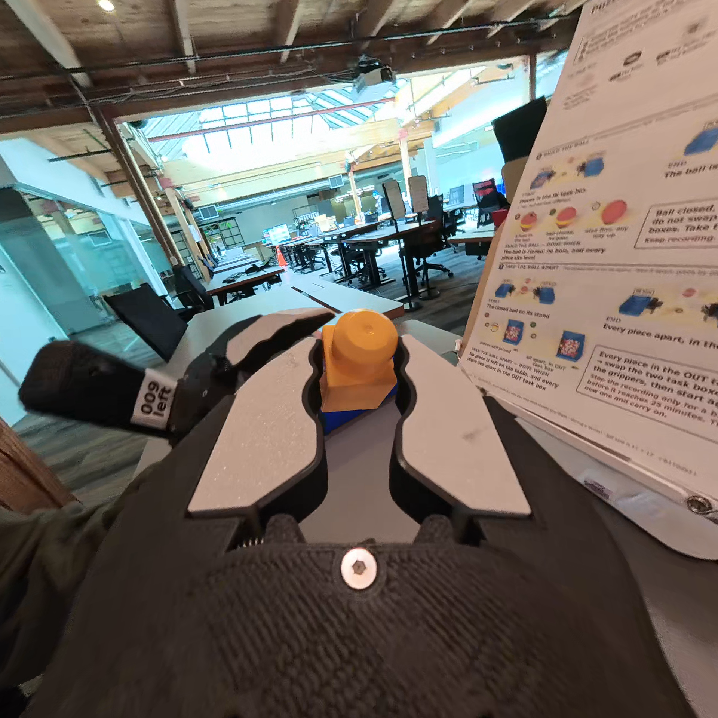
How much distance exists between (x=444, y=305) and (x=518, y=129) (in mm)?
1738

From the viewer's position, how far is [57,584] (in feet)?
0.91

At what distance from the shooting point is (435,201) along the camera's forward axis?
3920mm

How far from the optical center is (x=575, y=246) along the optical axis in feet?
0.98

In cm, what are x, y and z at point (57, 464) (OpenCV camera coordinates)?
(-222.6, 77.8, 222.6)

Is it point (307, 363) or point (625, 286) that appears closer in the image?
point (307, 363)

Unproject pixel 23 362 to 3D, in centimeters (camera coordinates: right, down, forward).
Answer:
(-398.9, 4.2, 358.0)

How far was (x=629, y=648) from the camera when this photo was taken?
0.04 m

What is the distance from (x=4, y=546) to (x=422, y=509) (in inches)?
17.39

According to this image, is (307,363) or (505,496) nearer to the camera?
(505,496)

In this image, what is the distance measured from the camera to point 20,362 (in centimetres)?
352.7

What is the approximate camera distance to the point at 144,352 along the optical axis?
174.41 inches

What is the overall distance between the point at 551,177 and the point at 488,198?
14.738 ft

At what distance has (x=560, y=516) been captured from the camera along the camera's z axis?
0.06 m

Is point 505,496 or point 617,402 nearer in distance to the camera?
point 505,496

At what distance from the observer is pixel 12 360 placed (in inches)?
135.28

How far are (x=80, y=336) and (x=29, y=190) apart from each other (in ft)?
6.67

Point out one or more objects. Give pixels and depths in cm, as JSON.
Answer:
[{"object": "instruction sheet", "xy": [621, 272], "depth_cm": 26.3}]
